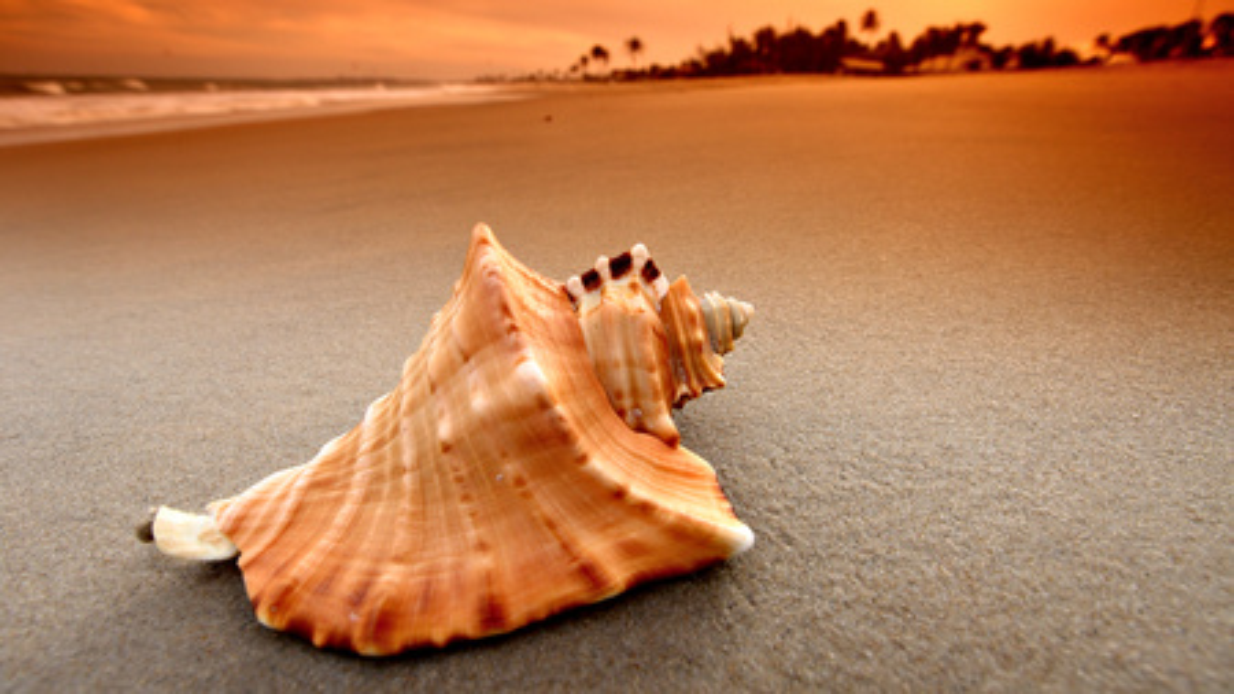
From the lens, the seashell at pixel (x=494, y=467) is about 17 cm away.
